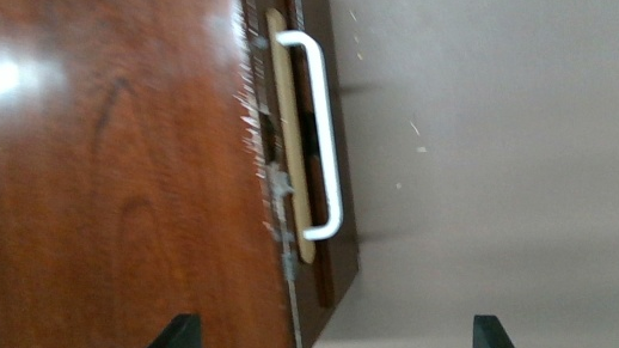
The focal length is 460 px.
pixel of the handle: x=322, y=134
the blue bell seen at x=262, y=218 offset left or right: not in view
